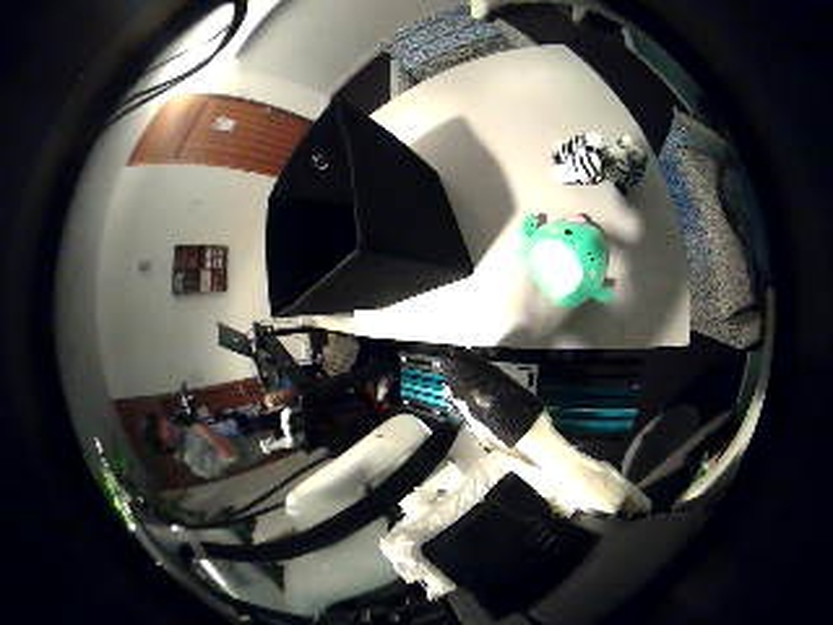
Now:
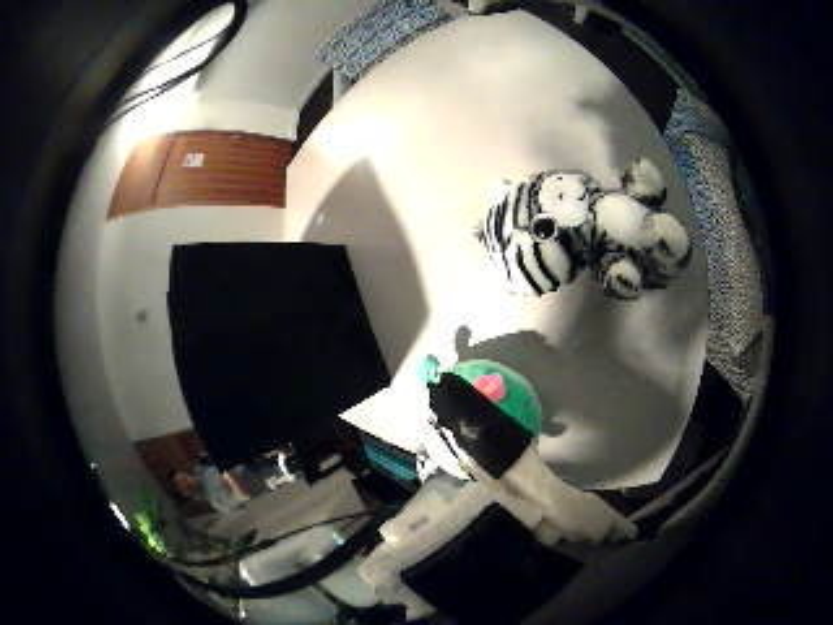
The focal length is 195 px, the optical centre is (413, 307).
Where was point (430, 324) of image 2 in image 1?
[517, 215]
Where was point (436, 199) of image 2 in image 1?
[521, 145]
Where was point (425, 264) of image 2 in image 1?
[514, 179]
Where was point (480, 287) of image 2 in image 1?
[552, 191]
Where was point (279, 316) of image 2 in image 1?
[414, 179]
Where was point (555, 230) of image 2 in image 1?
[593, 151]
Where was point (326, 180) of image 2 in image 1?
[417, 130]
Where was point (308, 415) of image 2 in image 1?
[435, 250]
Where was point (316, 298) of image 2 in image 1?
[430, 186]
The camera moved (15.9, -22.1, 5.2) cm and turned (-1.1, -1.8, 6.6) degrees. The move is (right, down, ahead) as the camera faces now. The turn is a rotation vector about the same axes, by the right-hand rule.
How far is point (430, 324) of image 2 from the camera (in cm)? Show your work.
In image 1: (517, 215)
Lens distortion: too large to triangulate
Depth by eye ≈ 25.5 cm
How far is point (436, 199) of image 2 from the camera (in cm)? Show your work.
In image 1: (521, 145)
Lens distortion: too large to triangulate
Depth by eye ≈ 22.1 cm
